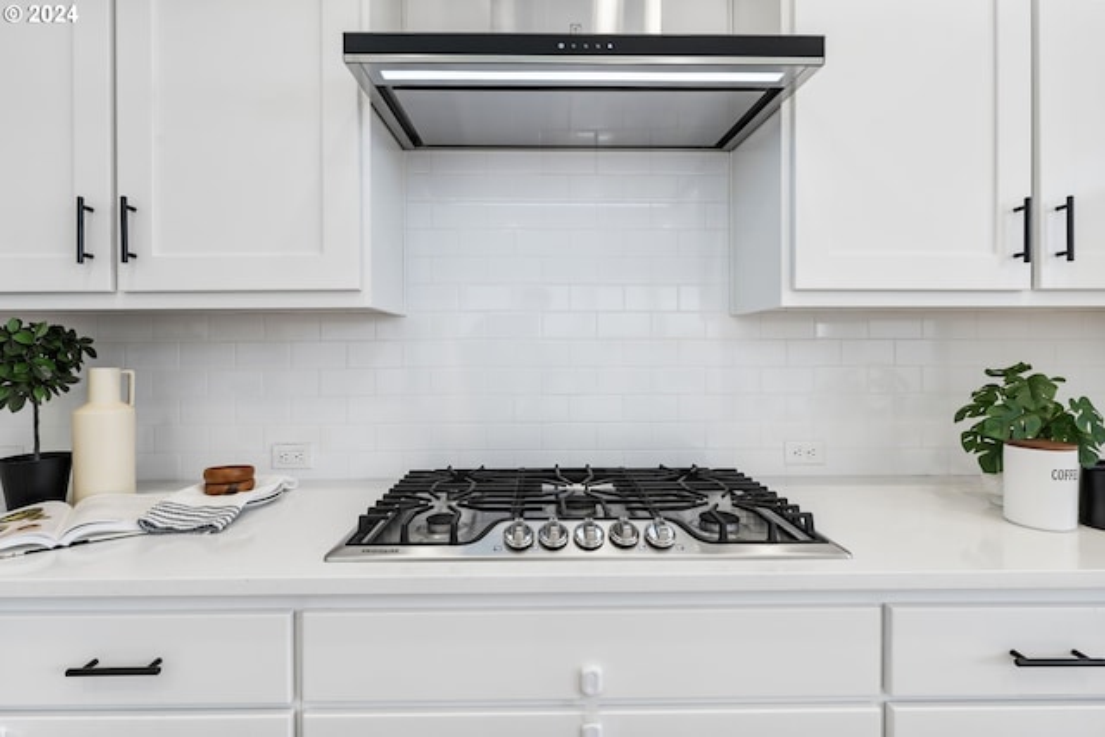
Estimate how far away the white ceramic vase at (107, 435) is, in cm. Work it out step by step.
Endpoints: (103, 367), (103, 494)
Actual size ~ 29.7 cm
Apparent size = 494 - 367 = 127 px
Focal length ~ 620 px
Depth = focal length * actual size / apparent size = 620 * 29.7 / 127 = 145.0 cm
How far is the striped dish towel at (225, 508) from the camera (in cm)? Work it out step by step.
Endpoints: (149, 507), (293, 488)
Actual size ~ 30.4 cm
Apparent size = sqrt((293 - 149)**2 + (507 - 488)**2) = 145 px
Depth = focal length * actual size / apparent size = 620 * 30.4 / 145 = 130.0 cm
